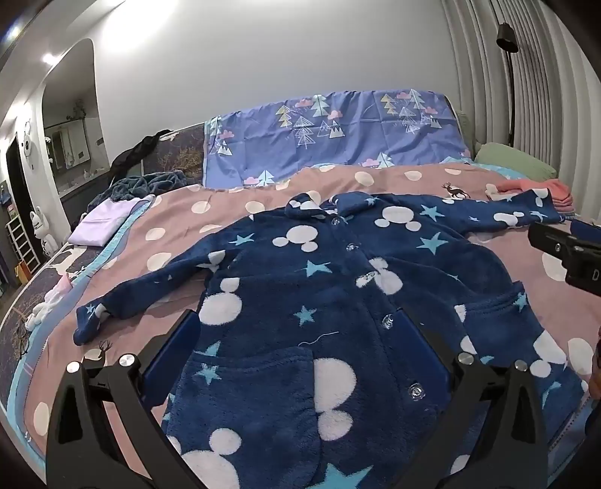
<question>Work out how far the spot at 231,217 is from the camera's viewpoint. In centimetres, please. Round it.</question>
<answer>70</answer>
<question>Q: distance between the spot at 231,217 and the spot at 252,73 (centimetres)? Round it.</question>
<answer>101</answer>
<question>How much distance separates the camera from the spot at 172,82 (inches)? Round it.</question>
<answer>42</answer>
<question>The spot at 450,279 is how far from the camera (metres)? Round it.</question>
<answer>0.25</answer>
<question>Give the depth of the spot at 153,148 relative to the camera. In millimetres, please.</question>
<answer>1125</answer>
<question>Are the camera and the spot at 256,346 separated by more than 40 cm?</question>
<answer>no</answer>
